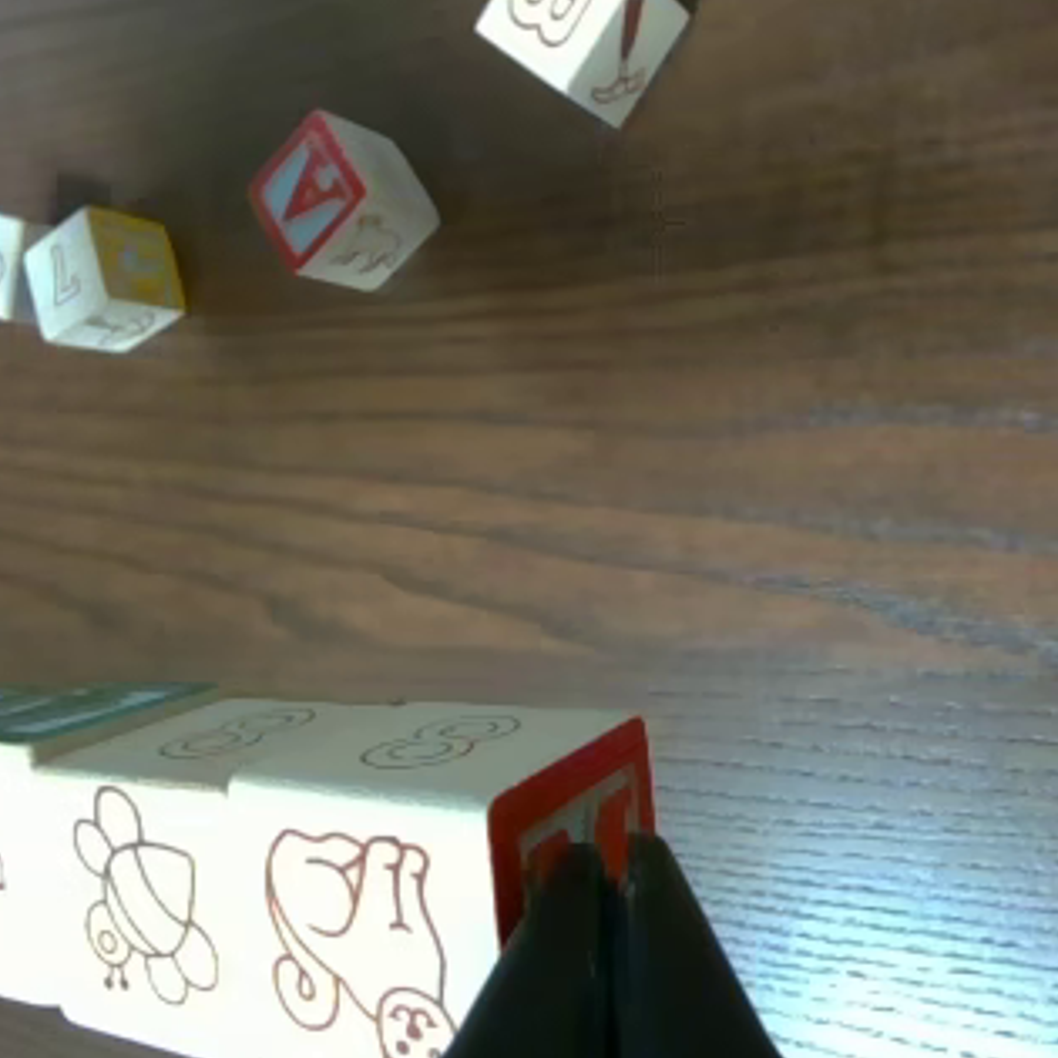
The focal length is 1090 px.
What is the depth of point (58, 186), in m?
0.358
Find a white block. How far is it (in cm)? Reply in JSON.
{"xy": [344, 209], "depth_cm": 26.3}
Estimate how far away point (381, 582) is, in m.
0.298
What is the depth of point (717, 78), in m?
0.248
